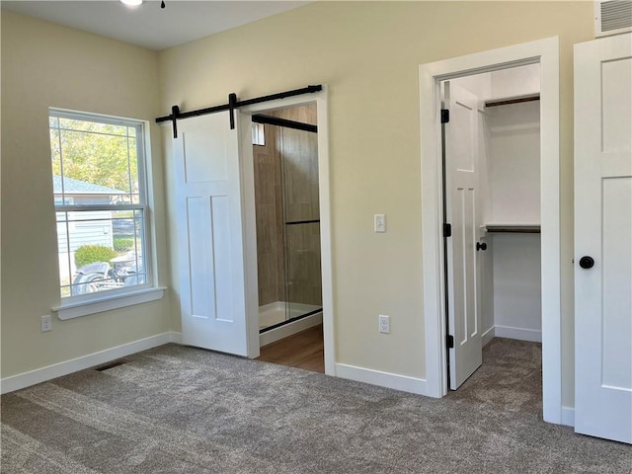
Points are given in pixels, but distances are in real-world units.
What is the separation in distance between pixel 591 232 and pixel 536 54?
99 centimetres

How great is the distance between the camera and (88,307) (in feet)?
12.4

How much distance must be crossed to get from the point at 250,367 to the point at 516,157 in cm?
288

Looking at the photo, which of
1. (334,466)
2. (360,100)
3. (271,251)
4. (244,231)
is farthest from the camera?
(271,251)

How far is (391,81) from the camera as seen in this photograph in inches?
120

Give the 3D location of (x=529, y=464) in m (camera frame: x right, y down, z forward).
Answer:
(1.00, 1.06, 2.21)

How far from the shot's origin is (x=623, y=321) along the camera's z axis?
91.4 inches

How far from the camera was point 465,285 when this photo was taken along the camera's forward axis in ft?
10.7

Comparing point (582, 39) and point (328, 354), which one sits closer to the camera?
point (582, 39)

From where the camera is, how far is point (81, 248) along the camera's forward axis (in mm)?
3795

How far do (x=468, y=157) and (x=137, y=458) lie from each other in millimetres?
2740

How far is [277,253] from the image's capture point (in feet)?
16.1

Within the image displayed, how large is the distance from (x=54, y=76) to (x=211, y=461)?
9.89 feet

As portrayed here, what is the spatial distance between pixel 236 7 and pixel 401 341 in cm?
260

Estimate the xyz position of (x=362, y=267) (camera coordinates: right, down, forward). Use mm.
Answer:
(323, 208, 3258)

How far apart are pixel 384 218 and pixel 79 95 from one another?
2595 millimetres

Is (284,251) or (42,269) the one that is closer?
(42,269)

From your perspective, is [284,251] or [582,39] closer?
[582,39]

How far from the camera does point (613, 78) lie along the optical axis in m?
2.27

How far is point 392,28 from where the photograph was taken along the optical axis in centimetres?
301

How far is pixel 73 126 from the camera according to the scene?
3.76 metres

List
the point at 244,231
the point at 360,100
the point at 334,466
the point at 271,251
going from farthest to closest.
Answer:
1. the point at 271,251
2. the point at 244,231
3. the point at 360,100
4. the point at 334,466

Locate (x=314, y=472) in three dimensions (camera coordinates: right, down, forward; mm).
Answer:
(-7, 1095, 2197)
